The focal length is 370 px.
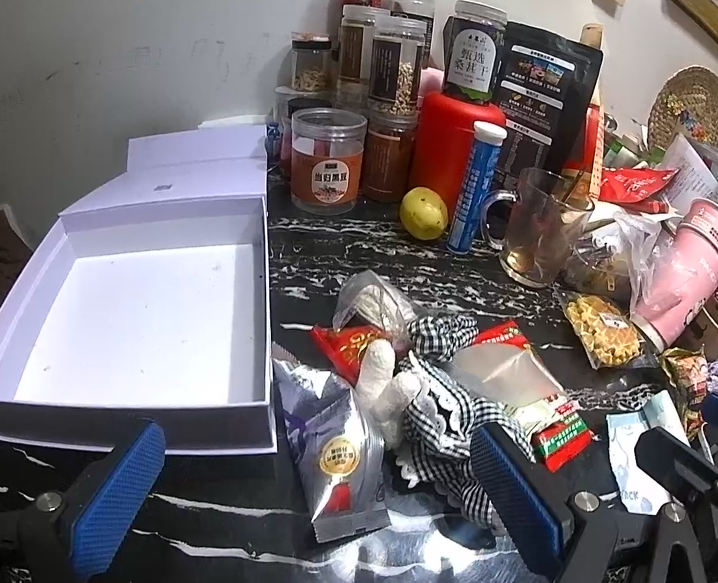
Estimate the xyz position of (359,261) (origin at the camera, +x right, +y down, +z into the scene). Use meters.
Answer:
(0.001, -0.030, 0.372)

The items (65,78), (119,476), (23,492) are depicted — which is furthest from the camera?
(65,78)

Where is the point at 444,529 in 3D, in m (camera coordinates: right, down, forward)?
(0.057, 0.143, 0.189)

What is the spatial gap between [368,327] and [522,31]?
0.423 metres

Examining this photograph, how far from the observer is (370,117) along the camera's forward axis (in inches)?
16.22

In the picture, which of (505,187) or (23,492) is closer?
(23,492)

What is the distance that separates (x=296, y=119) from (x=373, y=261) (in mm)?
180

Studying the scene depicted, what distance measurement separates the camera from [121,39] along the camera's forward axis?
1.357ft

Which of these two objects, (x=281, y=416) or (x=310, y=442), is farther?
(x=281, y=416)

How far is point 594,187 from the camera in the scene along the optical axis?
367mm

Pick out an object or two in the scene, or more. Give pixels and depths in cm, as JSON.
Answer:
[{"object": "blue tube", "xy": [473, 190], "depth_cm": 35.5}, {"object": "empty white box", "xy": [135, 329], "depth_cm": 26.3}, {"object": "silver snack bag", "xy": [340, 450], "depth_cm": 17.6}, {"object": "lemon", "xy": [425, 214], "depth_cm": 38.2}, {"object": "red canister", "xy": [455, 148], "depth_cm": 37.5}]

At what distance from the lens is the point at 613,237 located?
0.330 metres

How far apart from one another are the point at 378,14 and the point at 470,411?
0.402m

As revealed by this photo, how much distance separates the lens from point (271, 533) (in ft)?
0.573

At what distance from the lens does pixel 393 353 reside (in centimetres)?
21.8

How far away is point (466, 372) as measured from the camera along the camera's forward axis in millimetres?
221

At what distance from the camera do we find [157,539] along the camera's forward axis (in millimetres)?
155

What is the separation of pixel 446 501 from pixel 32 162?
2.923 feet
